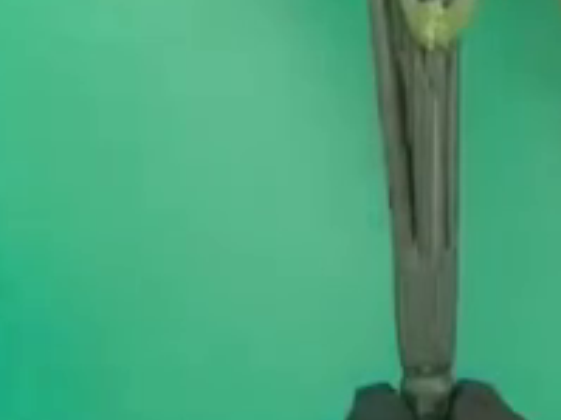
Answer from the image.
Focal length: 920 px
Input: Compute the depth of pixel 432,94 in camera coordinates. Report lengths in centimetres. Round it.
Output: 10 centimetres.
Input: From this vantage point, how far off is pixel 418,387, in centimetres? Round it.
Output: 10 centimetres.
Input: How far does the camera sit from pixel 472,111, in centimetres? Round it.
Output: 24 centimetres.
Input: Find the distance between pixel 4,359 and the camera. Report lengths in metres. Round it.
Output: 0.25 metres.
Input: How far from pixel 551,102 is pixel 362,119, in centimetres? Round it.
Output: 5 centimetres.
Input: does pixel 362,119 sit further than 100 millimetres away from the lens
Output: Yes.
